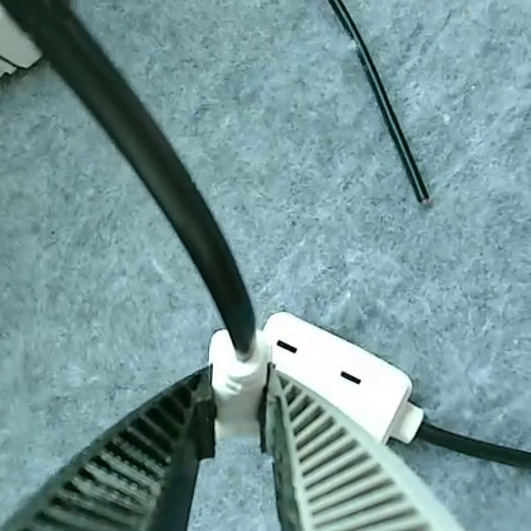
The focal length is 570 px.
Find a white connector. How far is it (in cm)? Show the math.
Pixel: (349, 377)
Endpoints: (268, 319), (418, 425)
Apparent span = sqrt((418 - 268)**2 + (425 - 319)**2) = 184 px
Real span ~ 5.7 cm
Distance from the camera = focal length * real span / apparent span = 570 * 5.7 / 184 = 17.7 cm
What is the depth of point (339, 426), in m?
0.109
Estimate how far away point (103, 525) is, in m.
0.085
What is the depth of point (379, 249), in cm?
19.3
